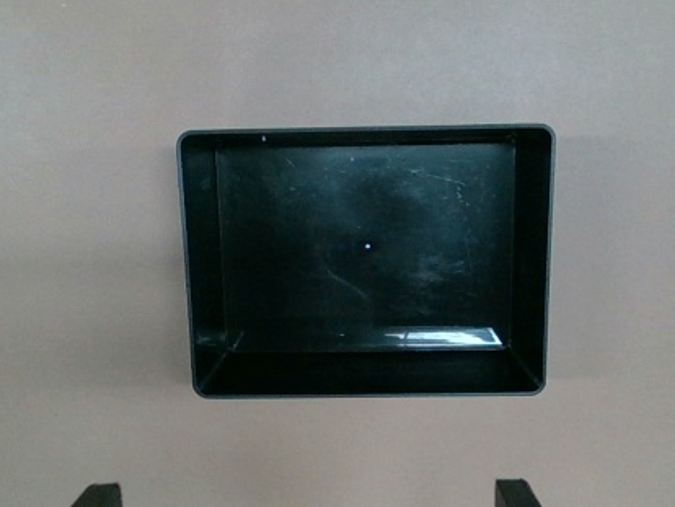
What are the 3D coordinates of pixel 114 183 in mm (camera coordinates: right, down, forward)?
(-228, -72, 651)

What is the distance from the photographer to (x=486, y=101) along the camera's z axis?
0.618 m

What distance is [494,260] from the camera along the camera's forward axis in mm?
643

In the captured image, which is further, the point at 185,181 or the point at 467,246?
the point at 467,246

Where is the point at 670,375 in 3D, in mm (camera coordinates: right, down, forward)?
(352, 129, 653)

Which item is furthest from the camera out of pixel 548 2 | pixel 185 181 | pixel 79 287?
pixel 79 287

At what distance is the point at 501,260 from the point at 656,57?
24.4 cm

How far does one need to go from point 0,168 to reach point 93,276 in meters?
0.144

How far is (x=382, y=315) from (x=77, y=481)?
0.394 m

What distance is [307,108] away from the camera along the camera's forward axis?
0.629 m

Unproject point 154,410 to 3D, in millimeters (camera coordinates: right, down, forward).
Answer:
(-200, 171, 691)

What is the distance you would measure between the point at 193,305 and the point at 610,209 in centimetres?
41.9

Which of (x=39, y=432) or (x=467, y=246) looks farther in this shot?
(x=39, y=432)

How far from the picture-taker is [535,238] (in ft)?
1.889

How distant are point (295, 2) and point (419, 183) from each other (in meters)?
0.212

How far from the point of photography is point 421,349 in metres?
0.659

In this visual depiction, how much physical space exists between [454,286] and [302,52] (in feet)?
0.914

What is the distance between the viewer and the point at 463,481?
0.686m

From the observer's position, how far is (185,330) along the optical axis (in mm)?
673

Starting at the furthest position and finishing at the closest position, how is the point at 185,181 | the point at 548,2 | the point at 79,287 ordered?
the point at 79,287 → the point at 548,2 → the point at 185,181

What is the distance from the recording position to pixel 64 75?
63.5cm

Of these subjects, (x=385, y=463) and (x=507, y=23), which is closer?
(x=507, y=23)

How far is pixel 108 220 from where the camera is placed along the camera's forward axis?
65.8cm
